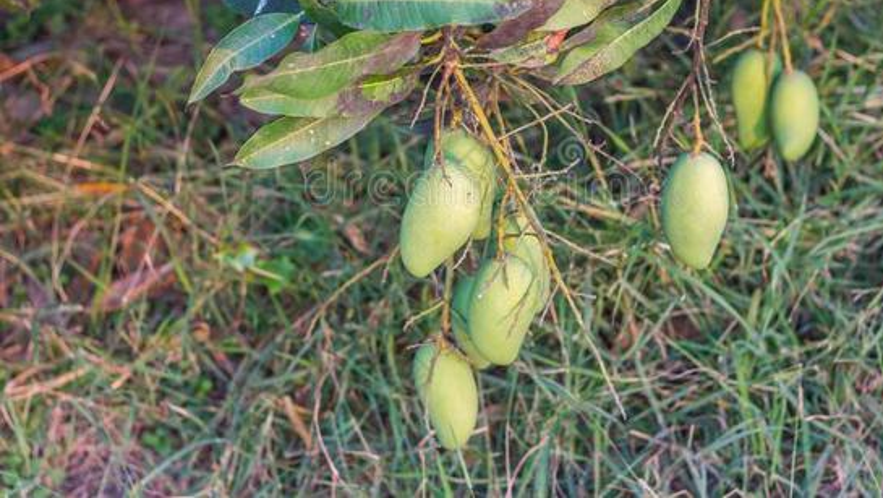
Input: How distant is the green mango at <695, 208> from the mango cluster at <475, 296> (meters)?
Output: Close to 0.22 m.
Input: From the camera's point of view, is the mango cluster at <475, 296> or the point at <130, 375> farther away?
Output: I'd go with the point at <130, 375>.
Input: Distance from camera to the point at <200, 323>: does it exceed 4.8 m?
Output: no
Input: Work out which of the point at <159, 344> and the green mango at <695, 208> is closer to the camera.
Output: The green mango at <695, 208>, it seems.
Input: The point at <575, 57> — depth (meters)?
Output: 1.85 m or so.
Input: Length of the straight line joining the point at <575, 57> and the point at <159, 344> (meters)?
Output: About 0.73 m.
